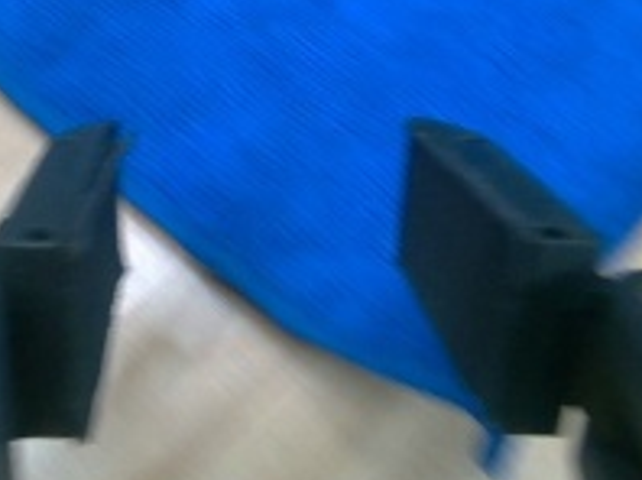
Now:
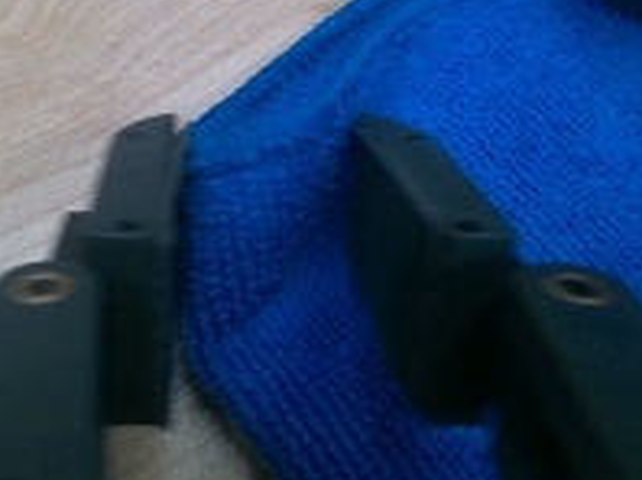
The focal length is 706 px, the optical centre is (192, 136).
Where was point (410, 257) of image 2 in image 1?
on the gripper
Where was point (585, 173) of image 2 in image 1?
out of view
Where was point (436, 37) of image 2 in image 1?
out of view
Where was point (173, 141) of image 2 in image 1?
on the gripper
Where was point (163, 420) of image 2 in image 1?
on the gripper
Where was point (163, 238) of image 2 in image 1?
on the gripper
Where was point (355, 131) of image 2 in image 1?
on the gripper
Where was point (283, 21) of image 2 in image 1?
out of view
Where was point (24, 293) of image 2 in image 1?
on the gripper
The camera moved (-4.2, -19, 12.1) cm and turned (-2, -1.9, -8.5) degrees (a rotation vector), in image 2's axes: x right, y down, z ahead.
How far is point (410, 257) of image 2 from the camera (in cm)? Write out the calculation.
Same point in image 1: it moves with the camera, so can't triangulate
Estimated depth ≈ 7.5 cm
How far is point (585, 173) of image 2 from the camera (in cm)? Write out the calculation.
Same point in image 1: out of view, so can't triangulate
Estimated depth ≈ 10.4 cm
